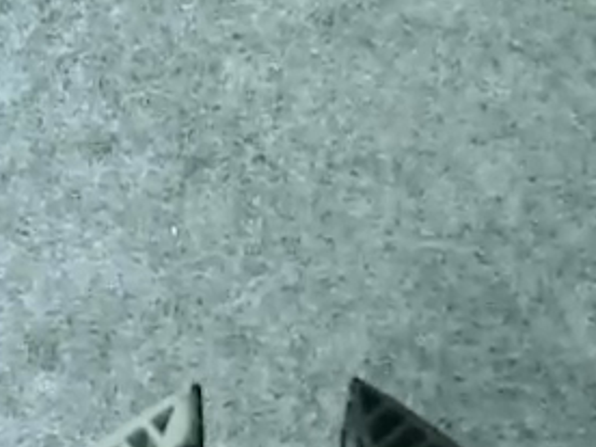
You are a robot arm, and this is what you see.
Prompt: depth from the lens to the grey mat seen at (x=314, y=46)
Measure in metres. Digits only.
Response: 0.243

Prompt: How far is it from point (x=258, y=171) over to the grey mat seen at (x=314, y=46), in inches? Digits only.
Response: 1.4

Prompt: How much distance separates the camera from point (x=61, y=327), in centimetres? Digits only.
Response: 22.3

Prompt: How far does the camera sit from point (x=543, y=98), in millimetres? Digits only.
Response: 241

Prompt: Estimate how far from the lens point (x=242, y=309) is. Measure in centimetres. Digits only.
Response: 22.6

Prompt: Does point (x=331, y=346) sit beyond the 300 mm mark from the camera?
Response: No

